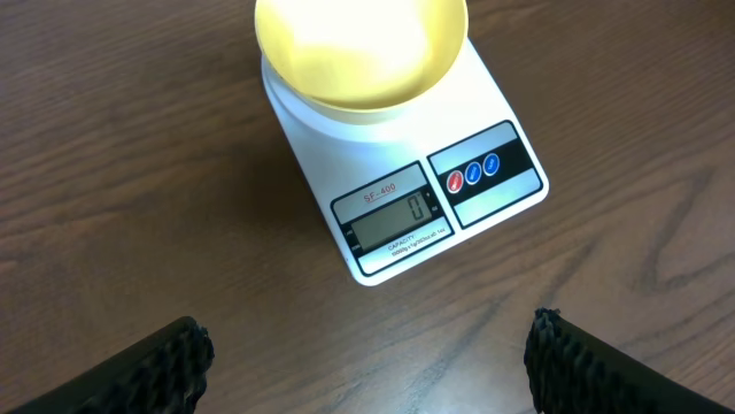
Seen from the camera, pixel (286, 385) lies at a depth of 239 mm.
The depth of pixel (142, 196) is 264 mm.
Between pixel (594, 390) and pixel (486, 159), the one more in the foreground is pixel (594, 390).
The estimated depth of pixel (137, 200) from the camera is 263 mm.
